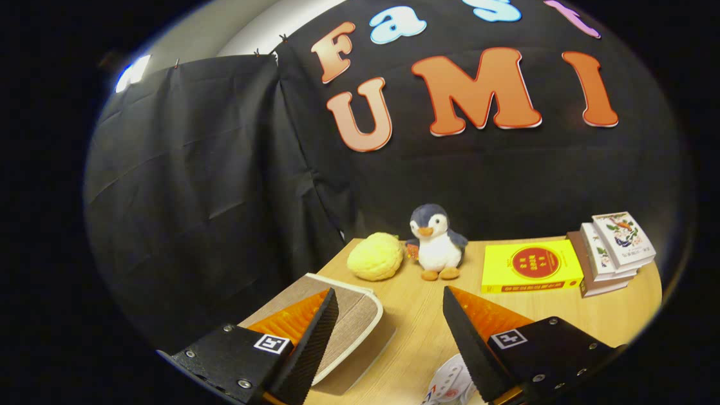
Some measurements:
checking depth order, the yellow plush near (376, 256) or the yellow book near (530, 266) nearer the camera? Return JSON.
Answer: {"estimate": "yellow book"}
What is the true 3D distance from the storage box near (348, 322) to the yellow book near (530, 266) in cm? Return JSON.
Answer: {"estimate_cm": 43.9}
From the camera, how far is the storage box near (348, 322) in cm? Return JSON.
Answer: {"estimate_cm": 27.4}
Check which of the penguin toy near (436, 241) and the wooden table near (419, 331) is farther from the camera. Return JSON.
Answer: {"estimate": "penguin toy"}
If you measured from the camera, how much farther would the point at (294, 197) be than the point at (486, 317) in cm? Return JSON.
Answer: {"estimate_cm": 95.3}
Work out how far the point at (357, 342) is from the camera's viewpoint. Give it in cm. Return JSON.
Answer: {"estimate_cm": 23.4}
